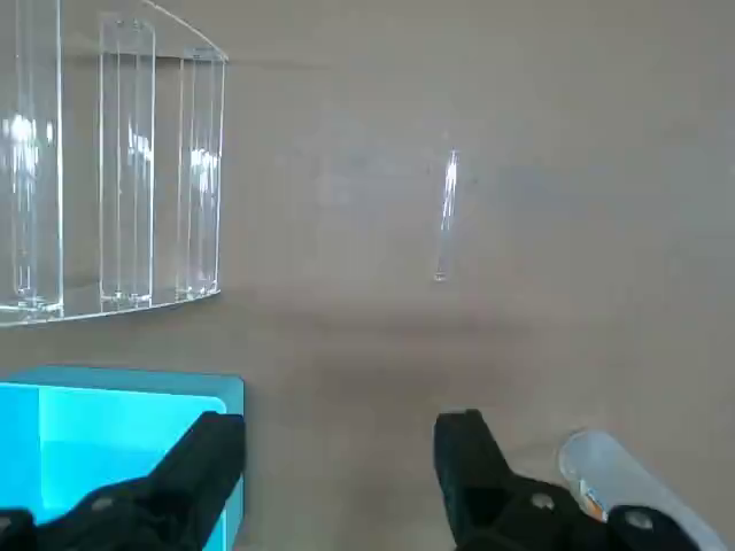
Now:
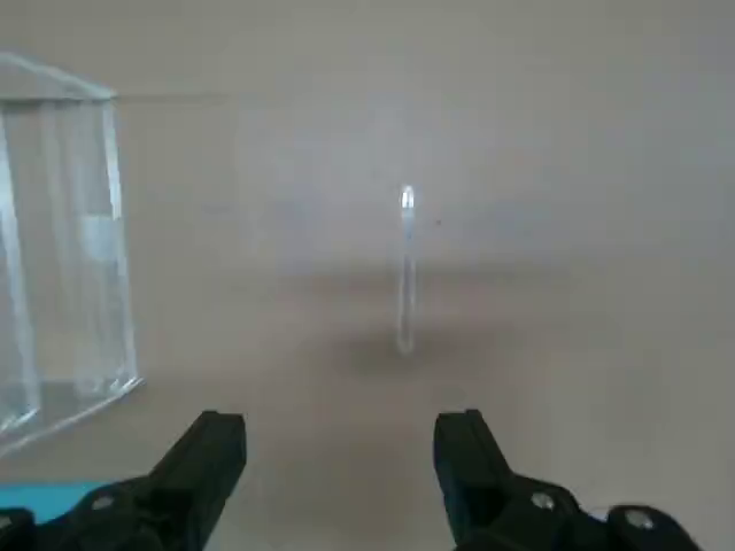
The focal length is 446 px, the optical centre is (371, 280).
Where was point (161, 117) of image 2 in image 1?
[264, 80]
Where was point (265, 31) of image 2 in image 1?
[354, 20]
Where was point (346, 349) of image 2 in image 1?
[391, 278]
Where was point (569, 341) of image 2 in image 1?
[570, 287]
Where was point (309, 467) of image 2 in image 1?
[350, 375]
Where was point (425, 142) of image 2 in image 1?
[470, 118]
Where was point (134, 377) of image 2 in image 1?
[216, 287]
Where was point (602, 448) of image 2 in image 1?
[590, 379]
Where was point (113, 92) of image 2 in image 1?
[226, 57]
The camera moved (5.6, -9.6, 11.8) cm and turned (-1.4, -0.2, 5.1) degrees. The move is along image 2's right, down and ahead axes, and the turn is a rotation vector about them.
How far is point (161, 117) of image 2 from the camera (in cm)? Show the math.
Same point in image 1: (264, 80)
Lens distortion: small
Corrected for the turn = (264, 80) rotated by (1.4, 0.2, -5.1) degrees = (246, 77)
Shift in x = 246 − 161 = 85 px
Pixels from centre = 246 − 371 = -125 px
Depth = (focal length × move right − pixels from centre × move ahead) ÷ shift = (446 × 5.6 − (-125) × 11.8) ÷ 85 = (2497.6 − (-1475)) ÷ 85 = 3972.6 ÷ 85 = 46.7 cm
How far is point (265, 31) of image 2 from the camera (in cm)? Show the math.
Same point in image 1: (354, 20)
Lens distortion: small
Corrected for the turn = (354, 20) rotated by (1.4, 0.2, -5.1) degrees = (331, 8)
Shift in x = 331 − 265 = 66 px
Pixels from centre = 331 − 371 = -40 px
Depth = (focal length × move right − pixels from centre × move ahead) ÷ shift = (446 × 5.6 − (-40) × 11.8) ÷ 66 = (2497.6 − (-472)) ÷ 66 = 2969.6 ÷ 66 = 45.0 cm
